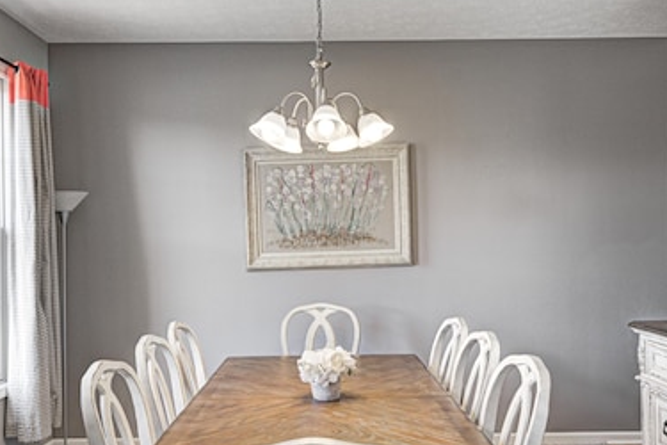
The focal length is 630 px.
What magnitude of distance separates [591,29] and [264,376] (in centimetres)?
299

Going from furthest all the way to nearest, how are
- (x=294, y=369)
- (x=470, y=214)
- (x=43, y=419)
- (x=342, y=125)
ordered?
1. (x=470, y=214)
2. (x=43, y=419)
3. (x=294, y=369)
4. (x=342, y=125)

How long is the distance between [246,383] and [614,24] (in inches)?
123

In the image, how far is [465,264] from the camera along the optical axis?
13.6ft

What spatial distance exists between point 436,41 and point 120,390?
124 inches

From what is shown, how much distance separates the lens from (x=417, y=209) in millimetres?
4155

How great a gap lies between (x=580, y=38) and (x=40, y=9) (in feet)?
10.9

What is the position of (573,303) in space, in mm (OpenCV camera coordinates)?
(1581, 536, 4145)

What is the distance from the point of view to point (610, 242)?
4172 mm

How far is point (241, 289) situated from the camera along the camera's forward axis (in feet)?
13.4

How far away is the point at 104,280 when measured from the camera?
4081 mm

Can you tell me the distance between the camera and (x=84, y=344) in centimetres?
407

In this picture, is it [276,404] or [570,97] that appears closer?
[276,404]

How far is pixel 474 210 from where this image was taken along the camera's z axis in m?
4.16

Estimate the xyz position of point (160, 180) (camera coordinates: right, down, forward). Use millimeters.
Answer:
(-1123, -268, 4125)

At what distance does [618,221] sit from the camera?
4181 mm

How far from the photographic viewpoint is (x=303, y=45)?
13.7ft

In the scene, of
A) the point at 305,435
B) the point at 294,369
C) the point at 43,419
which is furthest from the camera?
the point at 43,419

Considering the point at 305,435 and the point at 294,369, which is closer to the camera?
the point at 305,435

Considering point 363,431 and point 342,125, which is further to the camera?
point 342,125

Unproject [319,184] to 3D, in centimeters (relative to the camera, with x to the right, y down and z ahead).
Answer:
(-9, -24, 412)

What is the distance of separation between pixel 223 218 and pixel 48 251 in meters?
1.06

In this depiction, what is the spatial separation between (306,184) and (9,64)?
1844 millimetres
